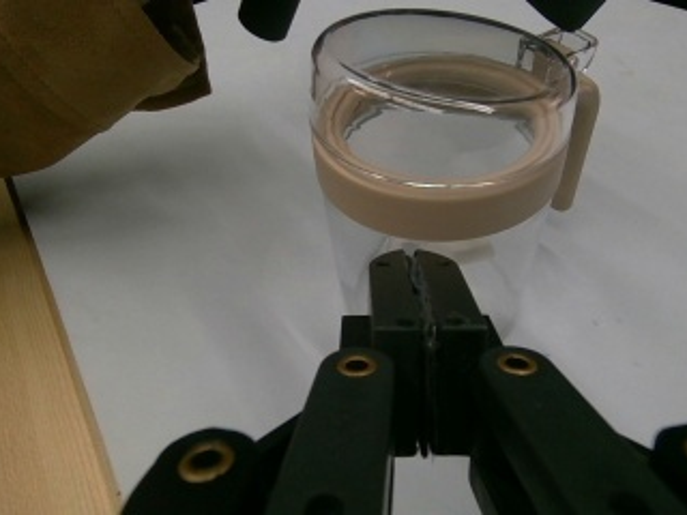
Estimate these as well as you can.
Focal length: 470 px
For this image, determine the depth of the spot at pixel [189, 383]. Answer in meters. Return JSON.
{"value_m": 0.196}
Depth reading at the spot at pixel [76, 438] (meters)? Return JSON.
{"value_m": 0.187}
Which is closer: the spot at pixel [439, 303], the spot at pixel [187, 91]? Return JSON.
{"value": "spot at pixel [439, 303]"}
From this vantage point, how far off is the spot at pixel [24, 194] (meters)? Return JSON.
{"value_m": 0.292}
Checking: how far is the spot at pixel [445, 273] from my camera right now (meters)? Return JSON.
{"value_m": 0.097}
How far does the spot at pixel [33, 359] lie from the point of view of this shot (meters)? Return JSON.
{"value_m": 0.214}
